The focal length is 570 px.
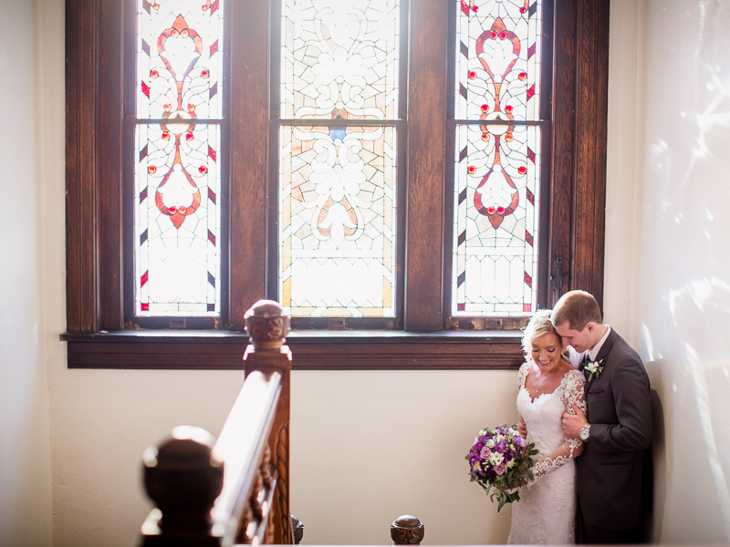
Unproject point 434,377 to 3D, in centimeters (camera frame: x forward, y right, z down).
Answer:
(307, 38, 56)

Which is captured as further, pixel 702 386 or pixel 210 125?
pixel 210 125

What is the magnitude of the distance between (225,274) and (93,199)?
30.8 inches

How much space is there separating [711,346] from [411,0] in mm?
2245

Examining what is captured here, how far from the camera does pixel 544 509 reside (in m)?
2.62

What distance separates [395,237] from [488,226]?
1.72 ft

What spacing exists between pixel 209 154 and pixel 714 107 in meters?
2.43

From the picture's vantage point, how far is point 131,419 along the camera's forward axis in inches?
121

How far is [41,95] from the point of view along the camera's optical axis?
3.02m

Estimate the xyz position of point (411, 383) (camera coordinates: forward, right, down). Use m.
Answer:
(3.07, 0.25, 0.59)

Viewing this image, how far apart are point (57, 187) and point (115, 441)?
1.39 metres

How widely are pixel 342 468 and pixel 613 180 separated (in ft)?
6.94

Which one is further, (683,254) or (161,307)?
(161,307)

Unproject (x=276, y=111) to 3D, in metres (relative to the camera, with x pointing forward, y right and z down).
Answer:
(3.15, -0.49, -0.89)

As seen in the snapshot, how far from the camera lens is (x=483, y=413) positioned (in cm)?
307

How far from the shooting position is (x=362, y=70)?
124 inches

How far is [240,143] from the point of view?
308 cm

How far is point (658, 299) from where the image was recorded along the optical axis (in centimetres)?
271

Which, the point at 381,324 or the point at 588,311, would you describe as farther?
the point at 381,324

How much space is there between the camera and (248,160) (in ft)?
10.1

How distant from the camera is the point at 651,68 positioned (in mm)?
2845
